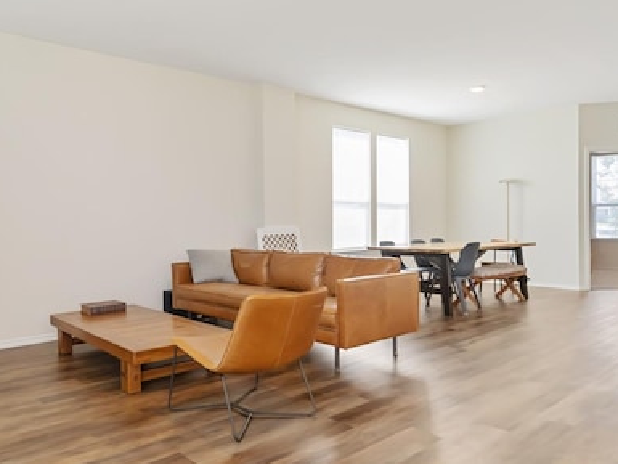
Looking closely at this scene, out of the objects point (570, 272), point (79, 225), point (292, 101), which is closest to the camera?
point (79, 225)

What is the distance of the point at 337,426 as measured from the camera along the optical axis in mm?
2858

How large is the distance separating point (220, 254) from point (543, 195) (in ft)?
19.4

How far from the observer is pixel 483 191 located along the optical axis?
988 centimetres

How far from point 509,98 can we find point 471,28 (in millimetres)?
3420

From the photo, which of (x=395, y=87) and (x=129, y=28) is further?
(x=395, y=87)

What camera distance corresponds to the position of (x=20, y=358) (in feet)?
13.0

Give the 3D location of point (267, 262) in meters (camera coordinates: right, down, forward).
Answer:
(-0.47, 0.33, 5.53)

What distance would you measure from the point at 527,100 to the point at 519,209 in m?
1.98

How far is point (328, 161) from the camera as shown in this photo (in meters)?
7.75

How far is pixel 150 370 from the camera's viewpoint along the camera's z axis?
3.45m

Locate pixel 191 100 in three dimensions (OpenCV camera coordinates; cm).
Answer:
(-139, -155, 592)

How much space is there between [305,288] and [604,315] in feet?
11.9

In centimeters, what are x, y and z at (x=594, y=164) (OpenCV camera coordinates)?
(596, -143, 1212)

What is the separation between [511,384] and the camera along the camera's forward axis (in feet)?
12.2

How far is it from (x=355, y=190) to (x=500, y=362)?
14.6 feet

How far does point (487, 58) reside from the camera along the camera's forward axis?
6018 millimetres

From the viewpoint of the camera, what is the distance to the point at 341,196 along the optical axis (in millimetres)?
8083

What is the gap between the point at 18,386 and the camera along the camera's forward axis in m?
3.29

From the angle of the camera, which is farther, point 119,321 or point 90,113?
point 90,113

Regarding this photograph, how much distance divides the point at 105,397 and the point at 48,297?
1.95 meters

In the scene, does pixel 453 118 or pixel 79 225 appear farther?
pixel 453 118

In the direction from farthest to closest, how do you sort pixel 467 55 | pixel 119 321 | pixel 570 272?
1. pixel 570 272
2. pixel 467 55
3. pixel 119 321
